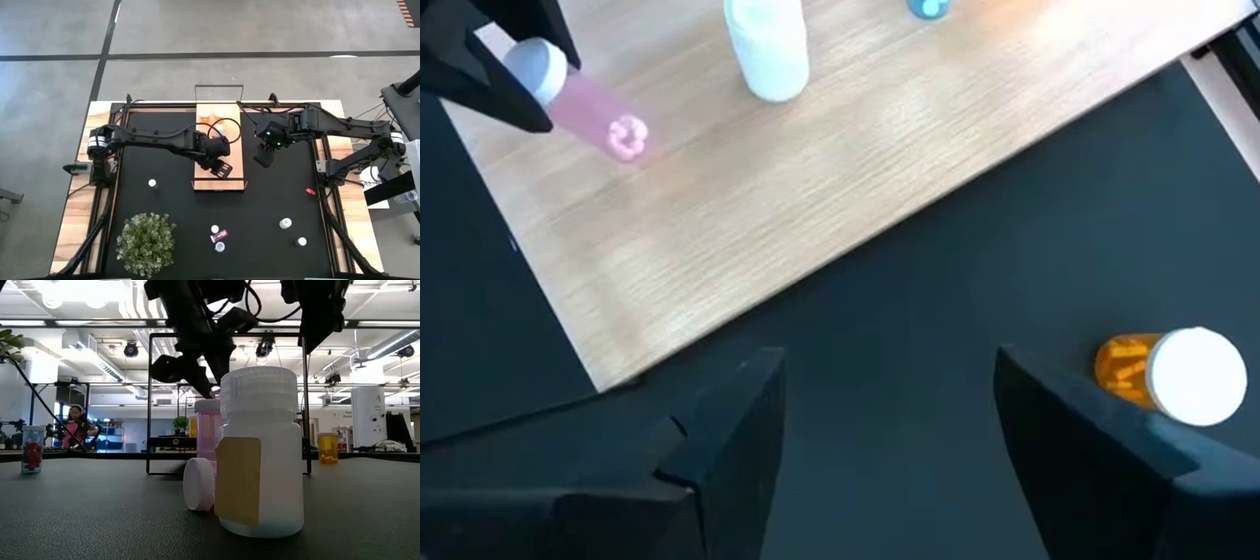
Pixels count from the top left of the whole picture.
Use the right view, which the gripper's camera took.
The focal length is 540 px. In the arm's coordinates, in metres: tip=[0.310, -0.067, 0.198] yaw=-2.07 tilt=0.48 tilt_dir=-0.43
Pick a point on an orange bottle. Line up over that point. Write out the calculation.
Orange bottle: pixel (1172, 374)
Where the gripper would land: (881, 362)
Error right in the picture ≈ 0.134 m
Error up in the picture ≈ -0.003 m
Picture right, in the arm's axes = (cos(yaw), sin(yaw)) = (cos(-2.07), sin(-2.07)) = (-0.479, -0.878)
Picture up, in the arm's axes = (-sin(yaw), cos(yaw)) = (0.878, -0.479)
Move = error right · picture right + error up · picture up = 0.134 · (-0.479, -0.878) + (-0.003) · (0.878, -0.479) = (-0.067, -0.116) m
New position = tip + move = (0.310, -0.067) + (-0.067, -0.116) = (0.243, -0.183) m
Length of the move = √((-0.067)² + (-0.116)²) = 0.134 m
Lined up to begin with (within 0.02 m)? 0.134 ≥ 0.02, so no
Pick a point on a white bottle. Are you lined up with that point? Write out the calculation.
White bottle: pixel (767, 41)
Where the gripper would land: (881, 362)
Error right in the picture ≈ -0.049 m
Error up in the picture ≈ 0.132 m
Picture right, in the arm's axes = (cos(yaw), sin(yaw)) = (cos(-2.07), sin(-2.07)) = (-0.479, -0.878)
Picture up, in the arm's axes = (-sin(yaw), cos(yaw)) = (0.878, -0.479)
Move = error right · picture right + error up · picture up = -0.049 · (-0.479, -0.878) + 0.132 · (0.878, -0.479) = (0.139, -0.020) m
New position = tip + move = (0.310, -0.067) + (0.139, -0.020) = (0.449, -0.087) m
Length of the move = √(0.139² + (-0.020)²) = 0.140 m
Lined up (within 0.02 m)? 0.140 ≥ 0.02, so no
